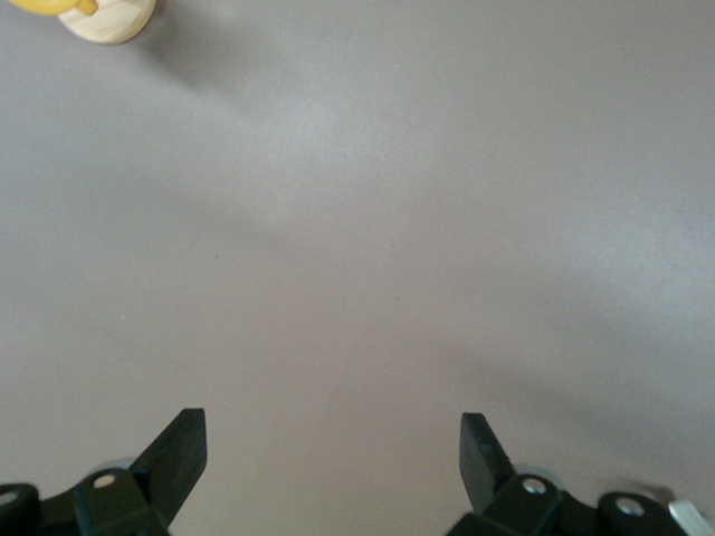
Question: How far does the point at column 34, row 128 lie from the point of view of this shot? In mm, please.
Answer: 522

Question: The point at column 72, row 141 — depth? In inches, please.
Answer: 20.3

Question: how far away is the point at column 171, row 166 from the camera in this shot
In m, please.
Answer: 0.499

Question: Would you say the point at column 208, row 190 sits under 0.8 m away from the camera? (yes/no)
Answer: yes

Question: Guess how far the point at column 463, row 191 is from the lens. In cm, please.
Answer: 44.6

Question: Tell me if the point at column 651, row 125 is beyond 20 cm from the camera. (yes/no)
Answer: yes

